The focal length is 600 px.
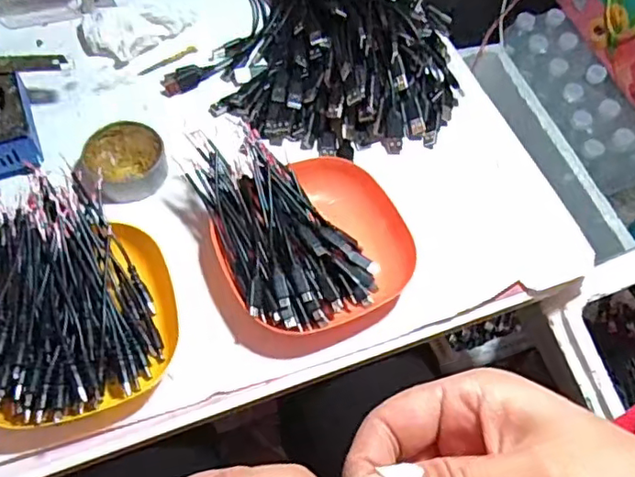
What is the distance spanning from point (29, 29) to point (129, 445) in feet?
1.393

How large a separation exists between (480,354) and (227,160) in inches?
17.91

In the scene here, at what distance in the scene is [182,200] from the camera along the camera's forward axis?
49.1 cm

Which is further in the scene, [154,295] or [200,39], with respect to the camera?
[200,39]

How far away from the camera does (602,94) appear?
3.229ft

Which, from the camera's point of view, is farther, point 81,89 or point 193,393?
point 81,89

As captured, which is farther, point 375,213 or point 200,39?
point 200,39

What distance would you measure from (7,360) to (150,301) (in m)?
0.099

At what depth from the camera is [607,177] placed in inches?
39.50

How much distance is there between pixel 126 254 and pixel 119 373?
0.293ft

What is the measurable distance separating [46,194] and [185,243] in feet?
0.349

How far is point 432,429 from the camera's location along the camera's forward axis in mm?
230

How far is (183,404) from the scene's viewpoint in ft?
1.340

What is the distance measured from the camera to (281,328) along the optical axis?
41.7 cm

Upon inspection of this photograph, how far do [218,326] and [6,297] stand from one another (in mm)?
142

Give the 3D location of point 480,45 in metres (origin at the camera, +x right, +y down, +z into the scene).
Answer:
(0.273, -0.324, 1.003)

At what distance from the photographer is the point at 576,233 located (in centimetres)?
50.3

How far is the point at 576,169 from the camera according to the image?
894 millimetres

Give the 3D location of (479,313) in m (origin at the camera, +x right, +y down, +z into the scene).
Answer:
(0.122, 0.057, 0.452)

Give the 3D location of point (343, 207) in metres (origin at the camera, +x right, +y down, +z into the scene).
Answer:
(0.021, -0.025, 0.481)

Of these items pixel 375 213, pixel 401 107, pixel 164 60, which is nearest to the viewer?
pixel 375 213

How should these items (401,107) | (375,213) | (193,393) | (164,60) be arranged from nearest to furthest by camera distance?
(193,393) → (375,213) → (401,107) → (164,60)

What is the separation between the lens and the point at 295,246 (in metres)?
0.438
